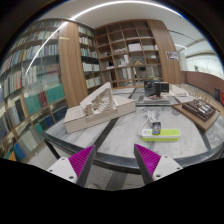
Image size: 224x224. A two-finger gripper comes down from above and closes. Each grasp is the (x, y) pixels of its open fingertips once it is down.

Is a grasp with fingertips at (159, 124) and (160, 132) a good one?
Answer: Yes

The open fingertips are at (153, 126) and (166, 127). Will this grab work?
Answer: No

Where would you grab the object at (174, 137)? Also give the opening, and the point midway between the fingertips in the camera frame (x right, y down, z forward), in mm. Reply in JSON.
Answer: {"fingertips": [[149, 127], [163, 128]], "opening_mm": 66, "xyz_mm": [202, 73, 358]}

